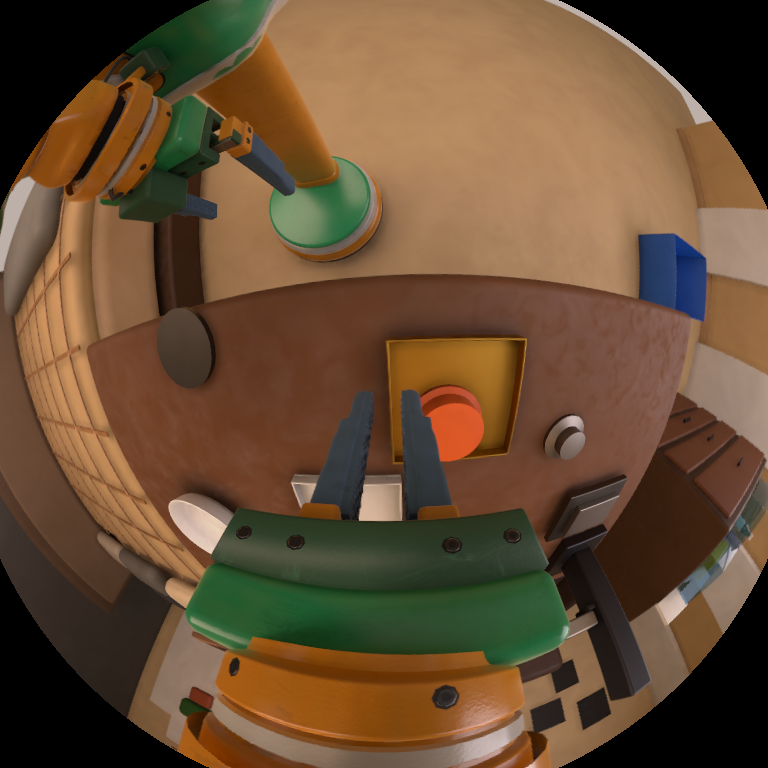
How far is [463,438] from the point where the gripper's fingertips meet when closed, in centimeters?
11.3

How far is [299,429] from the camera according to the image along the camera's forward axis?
287 millimetres

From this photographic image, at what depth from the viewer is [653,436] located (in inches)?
11.66

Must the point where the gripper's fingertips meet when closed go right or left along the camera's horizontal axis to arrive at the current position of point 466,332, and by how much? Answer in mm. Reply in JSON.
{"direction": "right", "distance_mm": 80}

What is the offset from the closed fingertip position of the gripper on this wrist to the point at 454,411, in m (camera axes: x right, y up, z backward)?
(0.063, -0.014, -0.062)

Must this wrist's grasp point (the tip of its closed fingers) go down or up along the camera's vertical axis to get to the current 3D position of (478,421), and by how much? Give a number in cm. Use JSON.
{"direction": "down", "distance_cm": 2.4}

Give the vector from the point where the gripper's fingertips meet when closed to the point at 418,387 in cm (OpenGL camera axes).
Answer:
(3.3, 0.8, -8.8)

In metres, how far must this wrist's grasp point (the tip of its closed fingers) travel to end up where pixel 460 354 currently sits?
0.112

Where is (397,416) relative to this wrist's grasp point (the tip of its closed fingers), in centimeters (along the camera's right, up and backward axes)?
(1.2, -2.3, -10.1)

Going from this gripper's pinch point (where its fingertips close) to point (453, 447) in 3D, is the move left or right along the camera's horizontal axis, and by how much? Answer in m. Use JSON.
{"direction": "right", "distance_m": 0.068}

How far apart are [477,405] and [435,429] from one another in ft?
0.185

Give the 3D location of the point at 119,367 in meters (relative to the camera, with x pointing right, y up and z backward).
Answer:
(-0.446, 0.028, -0.261)

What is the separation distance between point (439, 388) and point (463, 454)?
0.242 feet

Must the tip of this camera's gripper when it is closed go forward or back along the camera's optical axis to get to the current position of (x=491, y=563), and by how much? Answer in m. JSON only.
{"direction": "back", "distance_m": 0.126}

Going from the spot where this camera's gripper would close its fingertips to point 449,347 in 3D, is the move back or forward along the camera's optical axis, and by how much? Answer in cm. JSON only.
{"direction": "forward", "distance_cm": 7.2}

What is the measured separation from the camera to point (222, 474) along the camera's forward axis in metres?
0.325

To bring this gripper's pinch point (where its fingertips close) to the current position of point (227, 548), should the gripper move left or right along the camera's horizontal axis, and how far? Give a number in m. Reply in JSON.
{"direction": "left", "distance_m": 0.041}

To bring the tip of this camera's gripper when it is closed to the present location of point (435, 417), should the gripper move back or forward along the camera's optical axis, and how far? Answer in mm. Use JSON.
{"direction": "forward", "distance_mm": 64}

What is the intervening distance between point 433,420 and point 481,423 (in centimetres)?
4.9

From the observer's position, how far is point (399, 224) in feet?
2.808
